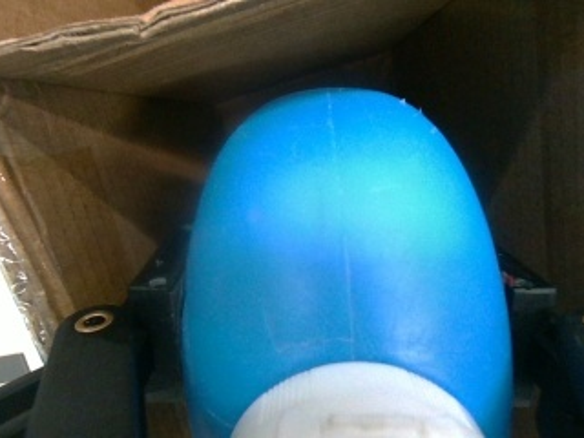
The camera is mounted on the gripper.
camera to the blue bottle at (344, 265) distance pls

About 2.6 in

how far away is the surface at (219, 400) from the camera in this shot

About 2.6 in

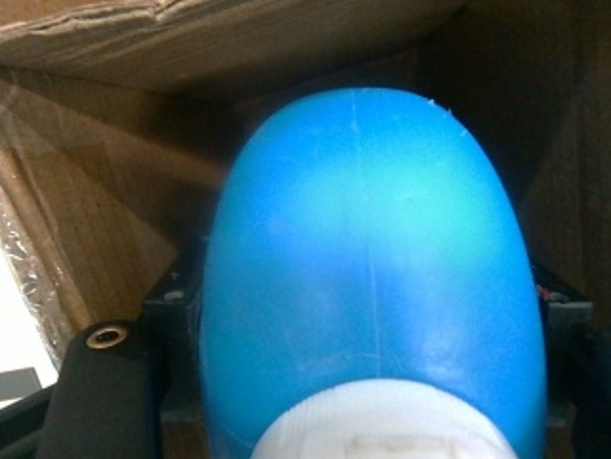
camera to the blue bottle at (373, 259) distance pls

About 2.6 in

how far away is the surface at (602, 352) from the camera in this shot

About 2.6 in

